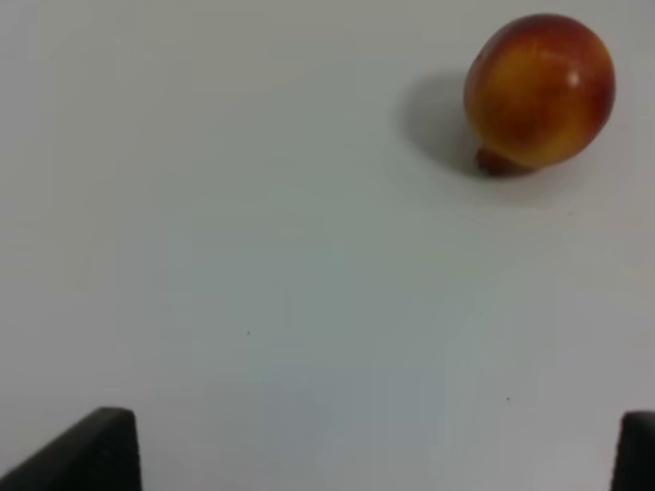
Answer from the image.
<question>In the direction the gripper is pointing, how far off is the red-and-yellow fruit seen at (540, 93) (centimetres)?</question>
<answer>Around 26.3 cm forward.</answer>
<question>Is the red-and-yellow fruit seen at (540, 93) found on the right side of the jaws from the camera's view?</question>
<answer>yes</answer>
